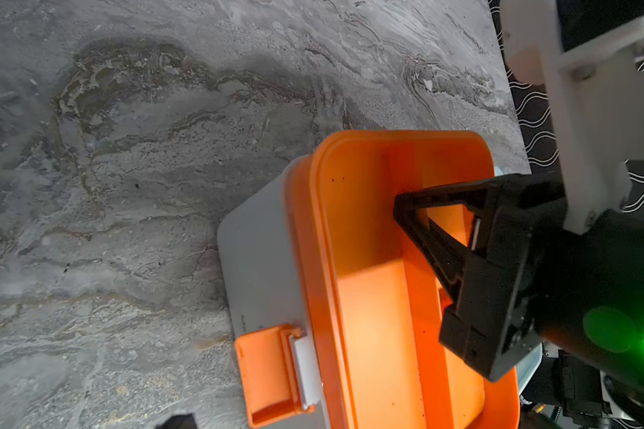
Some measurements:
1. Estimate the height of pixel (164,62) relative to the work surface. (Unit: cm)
0.0
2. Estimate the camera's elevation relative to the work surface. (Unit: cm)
28.8
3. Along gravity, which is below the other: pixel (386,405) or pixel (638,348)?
pixel (386,405)
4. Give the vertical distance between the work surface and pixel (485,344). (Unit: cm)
21.3
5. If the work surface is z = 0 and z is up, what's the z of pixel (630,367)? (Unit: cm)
25.2
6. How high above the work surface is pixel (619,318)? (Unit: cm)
25.2
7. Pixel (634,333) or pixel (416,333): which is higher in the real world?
pixel (634,333)
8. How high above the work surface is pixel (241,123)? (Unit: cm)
0.0
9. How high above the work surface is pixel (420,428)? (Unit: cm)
11.5
